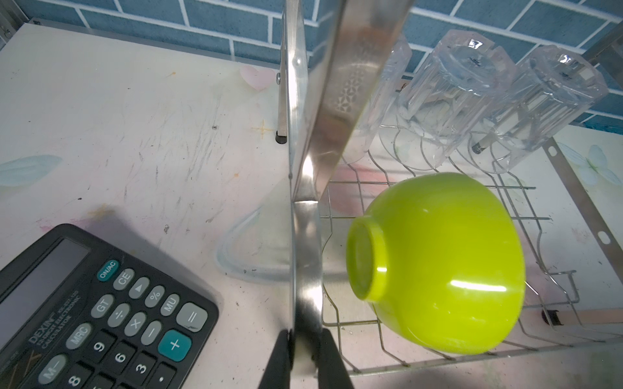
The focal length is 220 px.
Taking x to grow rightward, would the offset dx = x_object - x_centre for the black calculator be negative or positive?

Negative

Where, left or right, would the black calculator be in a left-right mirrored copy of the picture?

Right

